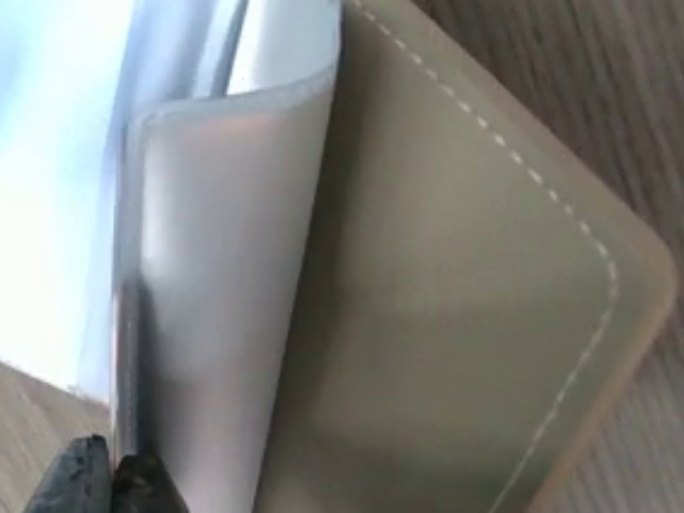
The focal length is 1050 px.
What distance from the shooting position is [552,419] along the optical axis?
0.490ft

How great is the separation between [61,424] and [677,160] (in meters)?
0.13

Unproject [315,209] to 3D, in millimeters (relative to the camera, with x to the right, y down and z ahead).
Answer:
(-4, -7, 155)

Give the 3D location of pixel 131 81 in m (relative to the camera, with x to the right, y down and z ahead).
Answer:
(-0.031, -0.026, 0.154)

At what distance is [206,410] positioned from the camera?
0.15m

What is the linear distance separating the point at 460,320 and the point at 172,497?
51 millimetres

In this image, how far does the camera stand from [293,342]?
0.532 ft

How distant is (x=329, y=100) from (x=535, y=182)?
0.093ft

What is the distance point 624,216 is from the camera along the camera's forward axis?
5.54 inches

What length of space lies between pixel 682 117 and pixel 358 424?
60 millimetres

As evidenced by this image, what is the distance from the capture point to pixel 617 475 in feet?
0.55

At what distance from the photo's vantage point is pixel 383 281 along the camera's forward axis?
154 mm

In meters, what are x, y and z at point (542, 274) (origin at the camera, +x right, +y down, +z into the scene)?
(0.025, 0.003, 0.143)

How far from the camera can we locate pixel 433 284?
0.494 feet

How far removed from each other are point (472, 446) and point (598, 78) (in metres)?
0.05

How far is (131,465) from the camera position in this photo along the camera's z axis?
129 millimetres

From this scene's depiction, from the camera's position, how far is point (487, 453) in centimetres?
15.4
